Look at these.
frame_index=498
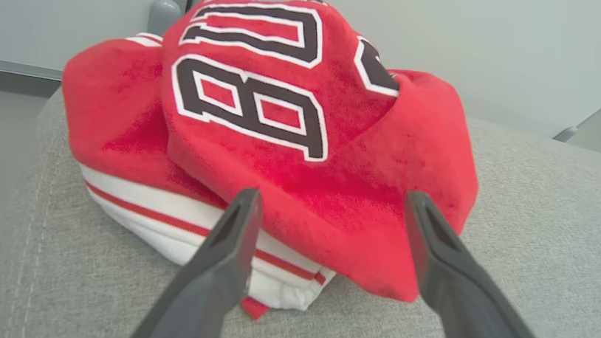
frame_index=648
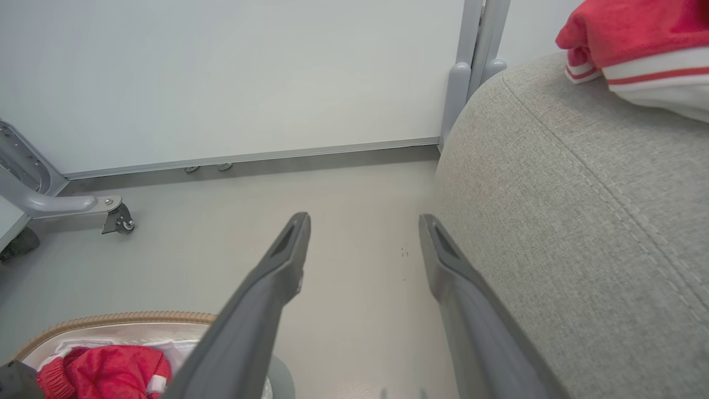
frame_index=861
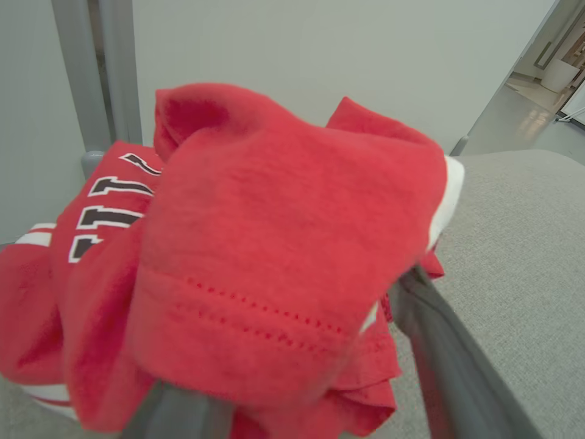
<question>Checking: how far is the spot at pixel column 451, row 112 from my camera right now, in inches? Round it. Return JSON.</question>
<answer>{"result_in": 34}</answer>
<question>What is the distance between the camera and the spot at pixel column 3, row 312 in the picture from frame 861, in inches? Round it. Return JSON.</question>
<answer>{"result_in": 5}</answer>
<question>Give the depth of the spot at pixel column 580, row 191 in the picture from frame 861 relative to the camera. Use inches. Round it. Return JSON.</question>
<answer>{"result_in": 21}</answer>
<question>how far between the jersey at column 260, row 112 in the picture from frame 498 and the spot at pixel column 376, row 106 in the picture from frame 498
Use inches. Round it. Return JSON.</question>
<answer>{"result_in": 2}</answer>
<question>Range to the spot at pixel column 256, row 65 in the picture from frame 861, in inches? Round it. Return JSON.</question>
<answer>{"result_in": 20}</answer>
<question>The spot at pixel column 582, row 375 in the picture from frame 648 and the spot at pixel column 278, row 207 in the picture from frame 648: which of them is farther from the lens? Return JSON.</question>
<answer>{"result": "spot at pixel column 278, row 207 in the picture from frame 648"}</answer>
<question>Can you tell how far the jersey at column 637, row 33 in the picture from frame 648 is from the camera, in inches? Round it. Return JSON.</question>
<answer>{"result_in": 5}</answer>
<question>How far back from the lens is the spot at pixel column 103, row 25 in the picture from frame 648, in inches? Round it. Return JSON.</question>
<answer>{"result_in": 17}</answer>
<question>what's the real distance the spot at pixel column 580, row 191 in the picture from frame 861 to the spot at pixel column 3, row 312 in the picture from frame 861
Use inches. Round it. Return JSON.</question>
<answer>{"result_in": 31}</answer>
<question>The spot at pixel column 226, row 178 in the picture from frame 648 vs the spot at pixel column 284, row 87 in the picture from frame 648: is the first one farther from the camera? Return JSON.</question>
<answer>{"result": true}</answer>
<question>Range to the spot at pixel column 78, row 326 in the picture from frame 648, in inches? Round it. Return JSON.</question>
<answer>{"result_in": 12}</answer>
